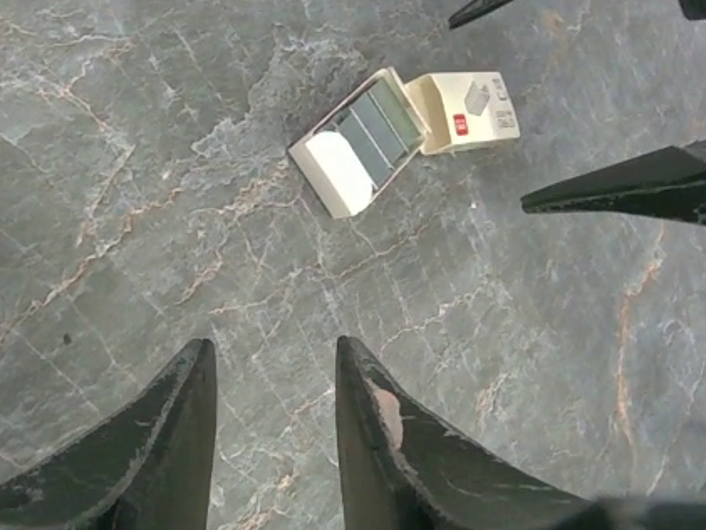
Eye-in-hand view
[request] What's the difference between how far the spot at pixel x=525, y=433 is and how far the spot at pixel x=124, y=129 is from the camera? No need to be exact. Use a full sentence.
[reply] The camera's distance to the spot at pixel x=525, y=433 is greater than its distance to the spot at pixel x=124, y=129 by 10 cm.
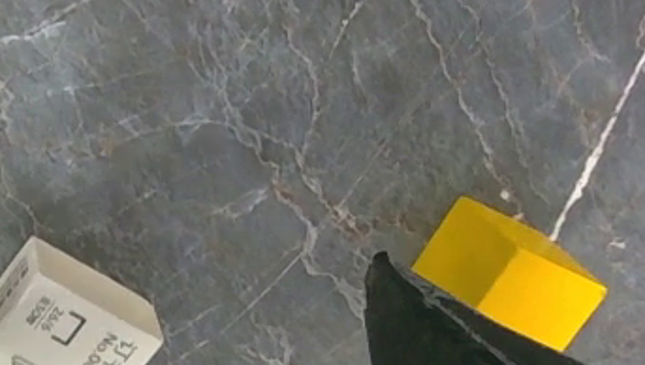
[request] What's the difference between how far the spot at pixel x=341, y=328 is and how far the spot at pixel x=145, y=164 is from the camera? No need to be exact. Use a full sentence.
[reply] The camera's distance to the spot at pixel x=341, y=328 is greater than its distance to the spot at pixel x=145, y=164 by 3 cm.
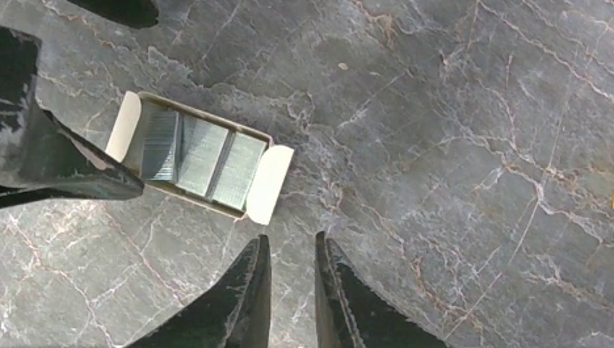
[request] What's the difference between how far the spot at pixel x=467, y=285 is and how far the spot at pixel x=412, y=346 is from the camera? No need to be exact. Use a full sentence.
[reply] The camera's distance to the spot at pixel x=467, y=285 is greater than its distance to the spot at pixel x=412, y=346 by 13 cm.
